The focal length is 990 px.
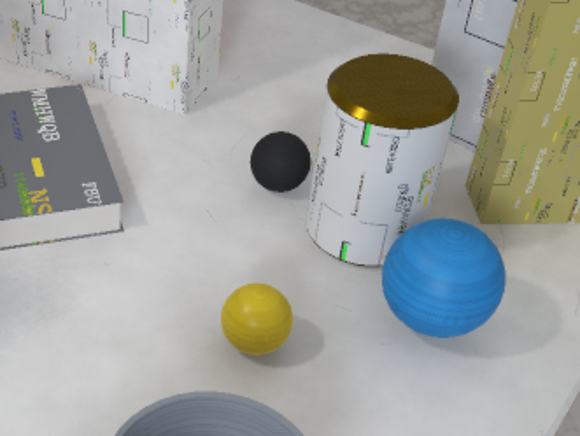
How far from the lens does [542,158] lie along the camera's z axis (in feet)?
2.08

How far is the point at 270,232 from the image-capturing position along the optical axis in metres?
0.64

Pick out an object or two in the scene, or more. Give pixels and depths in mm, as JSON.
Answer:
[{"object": "ball", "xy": [444, 277], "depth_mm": 537}]

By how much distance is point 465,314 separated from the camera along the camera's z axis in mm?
543

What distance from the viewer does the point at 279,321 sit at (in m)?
0.53
